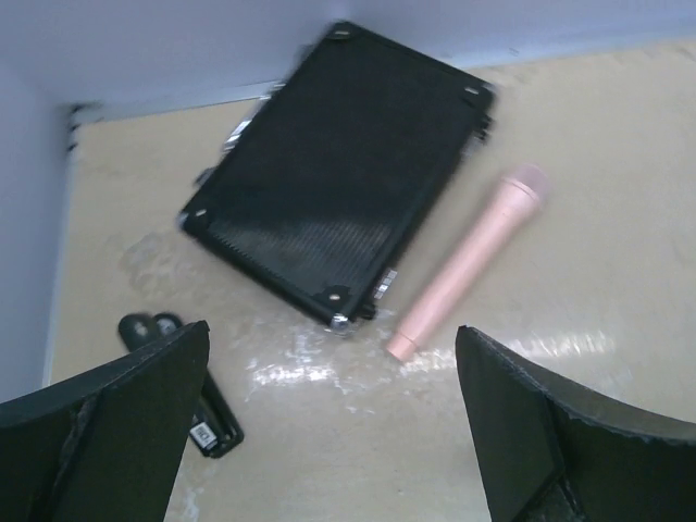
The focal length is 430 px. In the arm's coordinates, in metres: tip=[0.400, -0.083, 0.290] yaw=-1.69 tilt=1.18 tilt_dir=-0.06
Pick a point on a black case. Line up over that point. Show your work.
Black case: at (338, 175)
Spot straight below the gripper: (376, 383)
Gap right in the picture: about -0.031 m
Gap up in the picture: about 0.190 m
Picture right, in the arm's axes = (cos(yaw), sin(yaw)) = (cos(-1.69), sin(-1.69)) = (-0.119, -0.993)
Picture up, in the arm's axes = (-sin(yaw), cos(yaw)) = (0.993, -0.119)
Move = gap right * picture right + gap up * picture up = -0.031 * (-0.119, -0.993) + 0.190 * (0.993, -0.119) = (0.192, 0.008) m
Target = tip + move = (0.400, -0.083) + (0.192, 0.008) = (0.592, -0.075) m
Distance to move = sqrt(0.192^2 + 0.008^2) = 0.192 m
Lined up before the move (within 0.02 m)? 0.192 >= 0.02, so no
